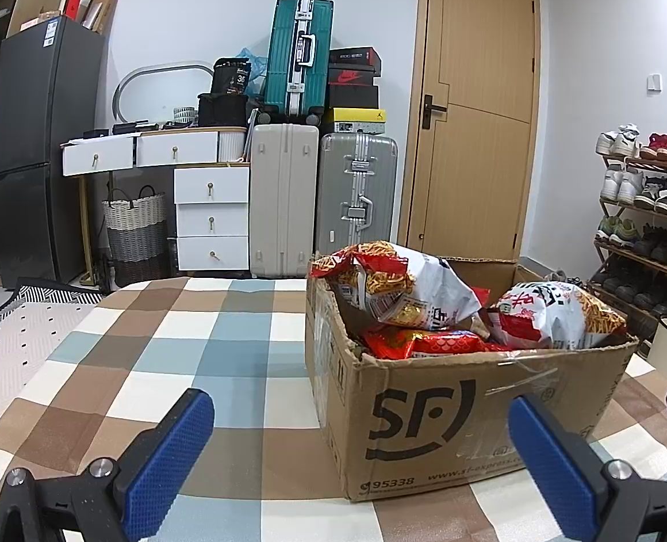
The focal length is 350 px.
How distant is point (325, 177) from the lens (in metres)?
1.985

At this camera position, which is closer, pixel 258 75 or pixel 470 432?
pixel 470 432

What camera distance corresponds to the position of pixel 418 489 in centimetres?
22.7

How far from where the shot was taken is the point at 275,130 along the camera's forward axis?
187.6 centimetres

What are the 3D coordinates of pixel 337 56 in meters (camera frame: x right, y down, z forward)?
(0.003, -1.475, 2.118)

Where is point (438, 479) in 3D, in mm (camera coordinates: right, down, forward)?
(77, 157, 224)

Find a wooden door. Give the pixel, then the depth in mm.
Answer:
[468,120], 2943 mm

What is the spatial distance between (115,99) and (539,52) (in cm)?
398.9

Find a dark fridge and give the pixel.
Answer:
[42,160]

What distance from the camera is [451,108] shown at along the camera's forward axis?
9.523ft

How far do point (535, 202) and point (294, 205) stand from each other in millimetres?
2621

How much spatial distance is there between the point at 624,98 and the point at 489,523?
3.012 m

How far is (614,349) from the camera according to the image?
0.205 m

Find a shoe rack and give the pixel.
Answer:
[658, 218]

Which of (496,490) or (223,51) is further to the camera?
(223,51)

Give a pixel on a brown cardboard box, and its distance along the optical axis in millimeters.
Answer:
[462,413], 200 millimeters

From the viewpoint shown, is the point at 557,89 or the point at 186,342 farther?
the point at 557,89

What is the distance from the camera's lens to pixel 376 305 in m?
0.268

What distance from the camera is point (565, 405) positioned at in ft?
0.708

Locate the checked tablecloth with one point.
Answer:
[198, 344]

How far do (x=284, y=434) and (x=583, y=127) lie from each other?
332.5cm

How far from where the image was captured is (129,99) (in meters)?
2.269

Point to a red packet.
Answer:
(422, 342)
